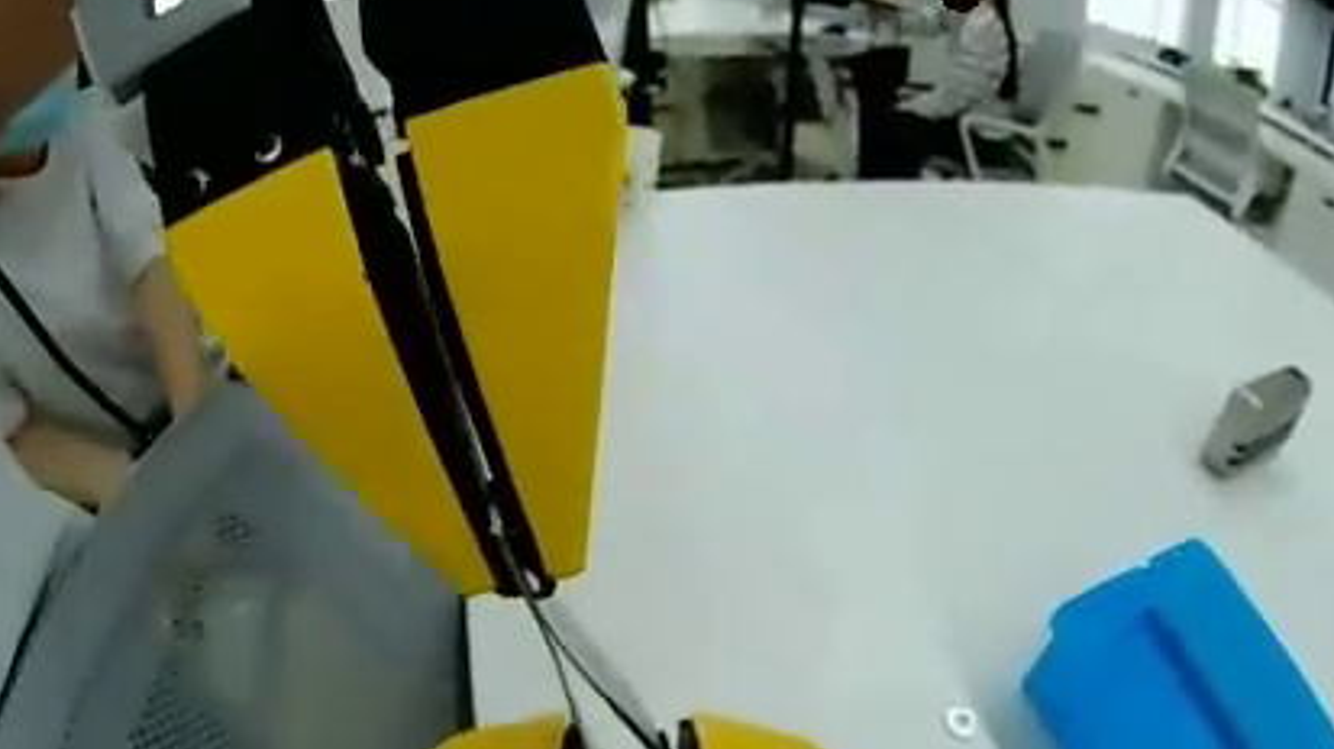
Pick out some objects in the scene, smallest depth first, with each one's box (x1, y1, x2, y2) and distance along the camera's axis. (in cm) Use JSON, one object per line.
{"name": "white office chair", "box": [959, 29, 1082, 181], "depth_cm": 182.1}
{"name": "white office chair", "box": [791, 52, 859, 181], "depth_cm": 222.9}

